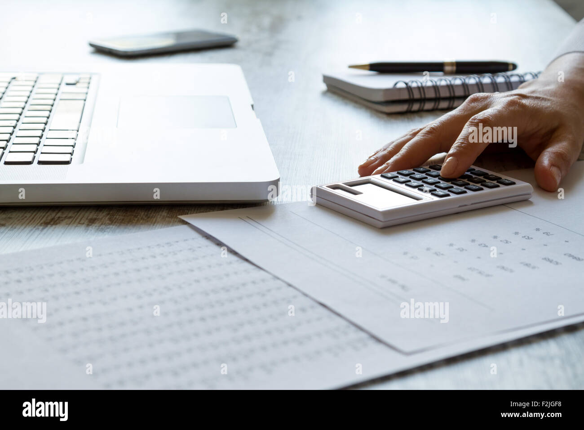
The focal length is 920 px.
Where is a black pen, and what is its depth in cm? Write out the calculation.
Position in the image: (438, 66)
Opposite edges: (350, 66), (515, 66)
Size in the image = 515 - 350 = 165 px
True size ≈ 13.1 cm
Distance from the camera = focal length · true size / size in the image = 920 · 13.1 / 165 = 73.0 cm
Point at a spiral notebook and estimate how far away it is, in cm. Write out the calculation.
Position in the image: (417, 87)
Opposite edges: (329, 89), (537, 75)
Size in the image = √((537 - 329)² + (89 - 75)²) = 208 px
True size ≈ 15.3 cm
Distance from the camera = focal length · true size / size in the image = 920 · 15.3 / 208 = 67.7 cm
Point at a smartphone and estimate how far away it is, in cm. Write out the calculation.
Position in the image: (163, 42)
Opposite edges: (90, 45), (236, 38)
Size in the image = √((236 - 90)² + (45 - 38)²) = 146 px
True size ≈ 13.3 cm
Distance from the camera = focal length · true size / size in the image = 920 · 13.3 / 146 = 83.8 cm
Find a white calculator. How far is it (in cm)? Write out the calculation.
Position in the image: (418, 194)
Opposite edges: (313, 199), (533, 189)
Size in the image = √((533 - 313)² + (199 - 189)²) = 220 px
True size ≈ 11.7 cm
Distance from the camera = focal length · true size / size in the image = 920 · 11.7 / 220 = 48.9 cm
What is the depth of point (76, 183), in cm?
47.0
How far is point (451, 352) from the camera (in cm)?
38.8
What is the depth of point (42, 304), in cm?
40.6
